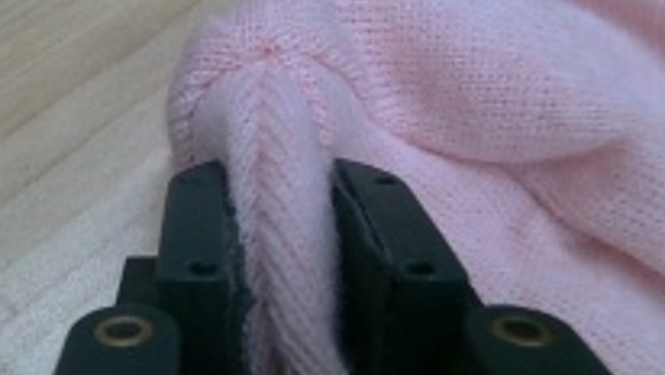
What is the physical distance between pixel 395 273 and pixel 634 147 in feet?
0.201

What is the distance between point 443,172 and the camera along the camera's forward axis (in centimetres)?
13.0

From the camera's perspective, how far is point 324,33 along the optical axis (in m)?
0.108

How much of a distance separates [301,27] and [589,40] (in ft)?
0.171

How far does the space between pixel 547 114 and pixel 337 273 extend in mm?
47

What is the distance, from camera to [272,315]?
8.6 cm

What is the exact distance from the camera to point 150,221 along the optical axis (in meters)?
0.138

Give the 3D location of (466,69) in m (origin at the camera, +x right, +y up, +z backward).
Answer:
(0.020, 0.019, -0.115)

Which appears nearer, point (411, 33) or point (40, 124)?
point (411, 33)

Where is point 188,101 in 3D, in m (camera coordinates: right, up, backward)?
(-0.022, 0.013, -0.106)

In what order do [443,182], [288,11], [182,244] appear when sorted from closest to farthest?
[182,244] < [288,11] < [443,182]

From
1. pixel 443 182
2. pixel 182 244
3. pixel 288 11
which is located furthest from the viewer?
pixel 443 182

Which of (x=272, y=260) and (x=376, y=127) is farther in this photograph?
(x=376, y=127)

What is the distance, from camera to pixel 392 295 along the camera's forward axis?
0.077m

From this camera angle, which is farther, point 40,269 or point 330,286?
point 40,269

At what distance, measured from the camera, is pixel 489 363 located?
0.069 m

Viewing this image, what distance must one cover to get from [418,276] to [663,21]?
0.083 metres

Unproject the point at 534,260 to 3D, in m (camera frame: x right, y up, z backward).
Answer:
(0.035, -0.013, -0.133)

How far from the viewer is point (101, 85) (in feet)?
0.474

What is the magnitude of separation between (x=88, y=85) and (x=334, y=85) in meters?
0.064

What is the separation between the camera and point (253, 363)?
0.283ft

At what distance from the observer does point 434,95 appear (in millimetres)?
120

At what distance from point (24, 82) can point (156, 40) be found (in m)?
0.030
